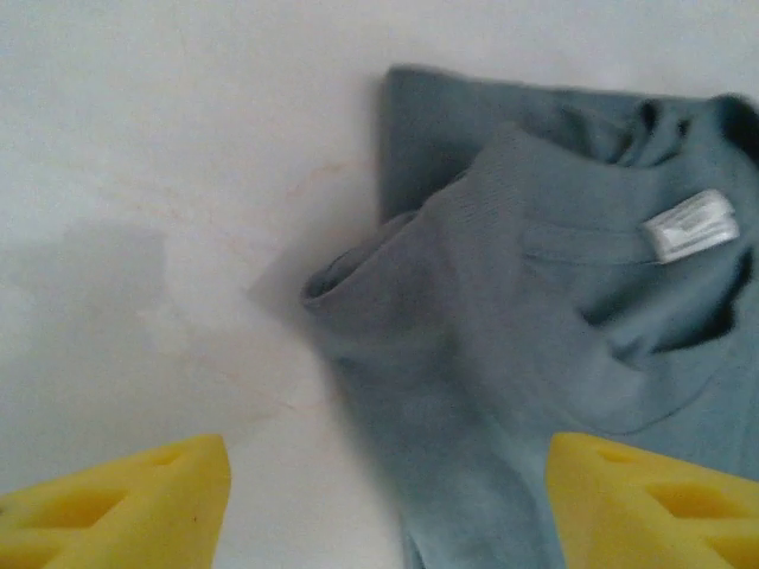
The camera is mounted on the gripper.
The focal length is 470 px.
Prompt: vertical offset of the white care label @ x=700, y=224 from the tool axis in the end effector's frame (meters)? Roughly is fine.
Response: up 0.02 meters

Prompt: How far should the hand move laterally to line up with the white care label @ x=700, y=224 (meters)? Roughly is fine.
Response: right 0.11 meters

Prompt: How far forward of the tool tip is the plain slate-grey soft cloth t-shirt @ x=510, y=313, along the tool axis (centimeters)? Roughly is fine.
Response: approx. 4 centimeters

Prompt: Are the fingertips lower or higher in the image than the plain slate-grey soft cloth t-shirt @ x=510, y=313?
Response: lower

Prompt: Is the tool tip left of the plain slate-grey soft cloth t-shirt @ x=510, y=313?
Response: yes

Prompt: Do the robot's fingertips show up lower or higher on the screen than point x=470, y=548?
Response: higher

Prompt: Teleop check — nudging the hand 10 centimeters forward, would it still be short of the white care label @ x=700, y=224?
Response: no

